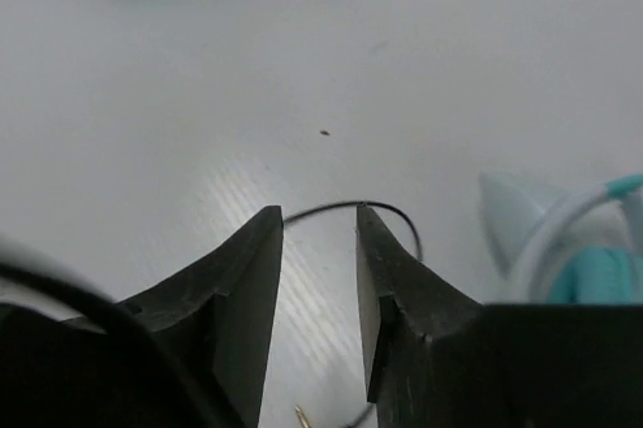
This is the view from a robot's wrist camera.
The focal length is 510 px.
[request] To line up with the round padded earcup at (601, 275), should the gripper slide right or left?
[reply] right
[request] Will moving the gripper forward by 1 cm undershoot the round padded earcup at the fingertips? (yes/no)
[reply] Yes
